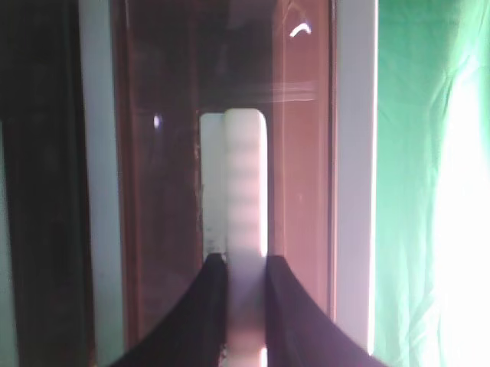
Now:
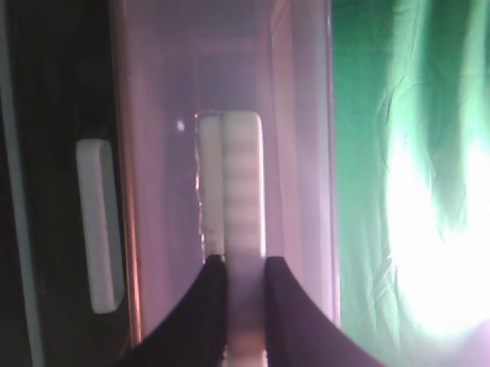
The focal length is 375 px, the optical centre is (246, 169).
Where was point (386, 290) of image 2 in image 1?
[424, 335]
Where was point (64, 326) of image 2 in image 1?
out of view
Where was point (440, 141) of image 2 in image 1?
out of view
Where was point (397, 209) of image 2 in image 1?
[449, 232]
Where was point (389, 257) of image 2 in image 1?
[432, 293]
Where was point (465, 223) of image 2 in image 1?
out of view
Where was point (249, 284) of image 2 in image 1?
moved
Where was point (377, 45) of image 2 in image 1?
[437, 11]
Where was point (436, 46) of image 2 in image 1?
out of view
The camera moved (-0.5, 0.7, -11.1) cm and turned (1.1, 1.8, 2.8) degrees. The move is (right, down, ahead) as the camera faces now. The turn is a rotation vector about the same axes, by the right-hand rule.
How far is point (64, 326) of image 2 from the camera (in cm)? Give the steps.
In image 1: out of view, so can't triangulate
Depth: about 23.4 cm
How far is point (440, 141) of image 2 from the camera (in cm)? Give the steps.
In image 1: out of view, so can't triangulate
Depth: about 49.3 cm
